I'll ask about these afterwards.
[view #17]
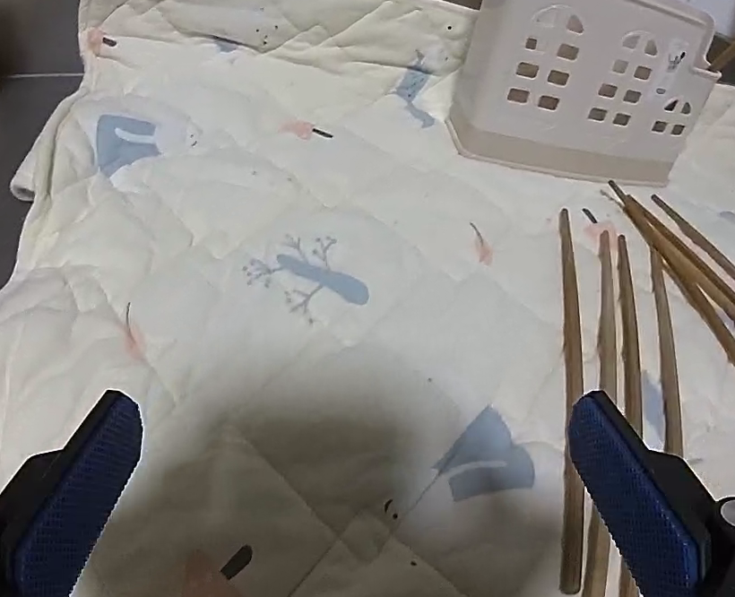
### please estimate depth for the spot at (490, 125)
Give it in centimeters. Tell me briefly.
Maybe 35.0 cm.

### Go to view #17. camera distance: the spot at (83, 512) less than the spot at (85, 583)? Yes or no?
Yes

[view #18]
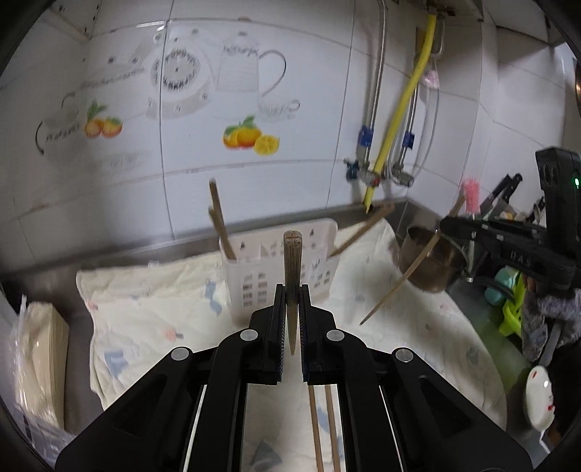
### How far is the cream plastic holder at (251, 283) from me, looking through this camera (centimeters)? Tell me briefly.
Somewhere near 30.3 cm.

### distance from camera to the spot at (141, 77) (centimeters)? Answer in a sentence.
It's about 19.8 cm away.

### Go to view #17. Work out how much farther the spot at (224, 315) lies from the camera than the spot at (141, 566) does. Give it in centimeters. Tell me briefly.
8.1 cm behind.

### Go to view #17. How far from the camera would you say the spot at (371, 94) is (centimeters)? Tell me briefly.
39.6 cm or so.

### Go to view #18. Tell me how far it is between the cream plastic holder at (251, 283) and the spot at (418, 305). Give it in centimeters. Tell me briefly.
Looks like 35.9 cm.

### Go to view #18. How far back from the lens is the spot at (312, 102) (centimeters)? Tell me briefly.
Looks like 35.2 cm.

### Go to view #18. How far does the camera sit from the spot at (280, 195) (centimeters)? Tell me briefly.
Roughly 42.8 cm.

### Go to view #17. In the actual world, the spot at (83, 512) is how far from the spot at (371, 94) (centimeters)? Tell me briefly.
Approximately 37.1 cm.

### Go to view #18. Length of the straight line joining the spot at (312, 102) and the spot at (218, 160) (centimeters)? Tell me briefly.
Looks like 19.4 cm.

